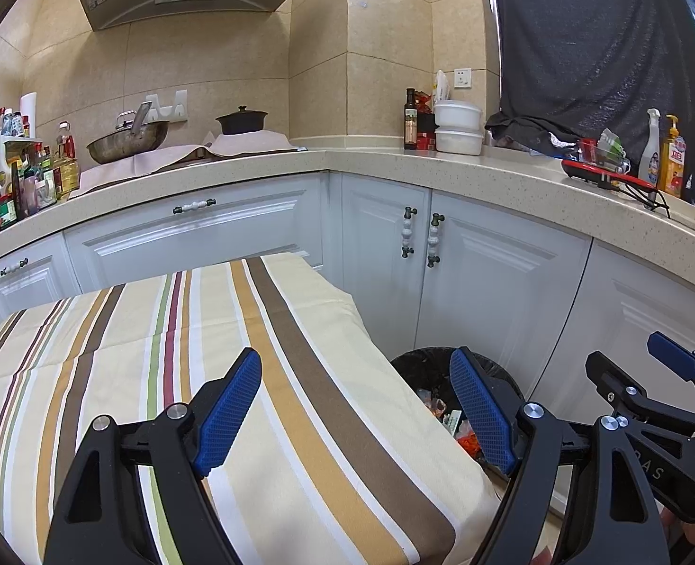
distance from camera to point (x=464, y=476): 7 in.
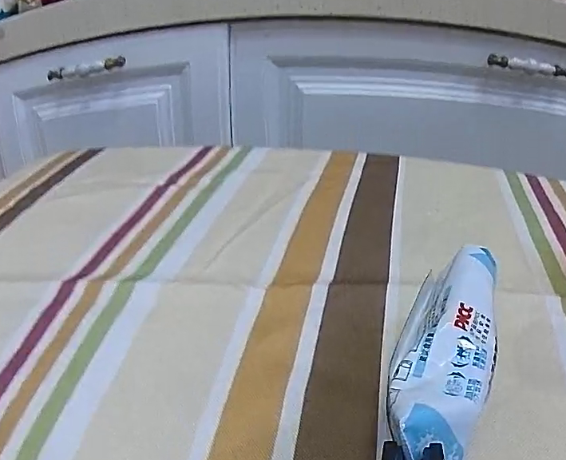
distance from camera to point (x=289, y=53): 24 in.
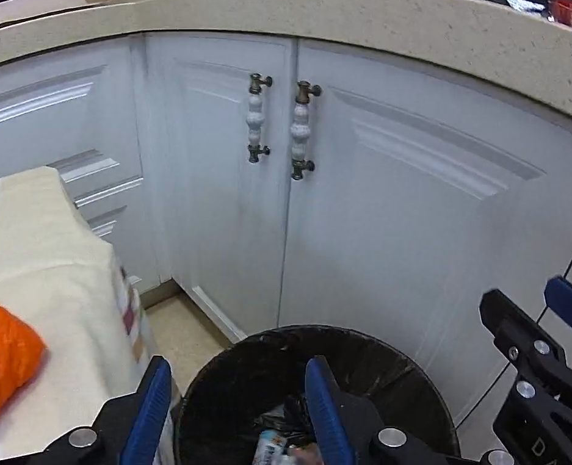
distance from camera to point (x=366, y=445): 3 in.
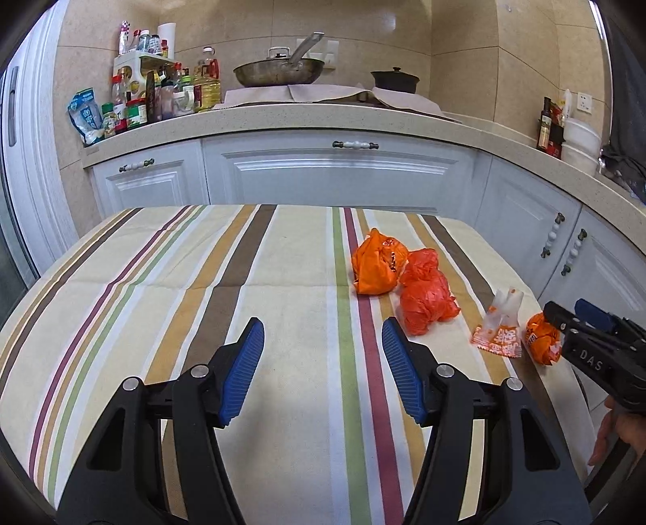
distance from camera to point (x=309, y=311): 9 in.
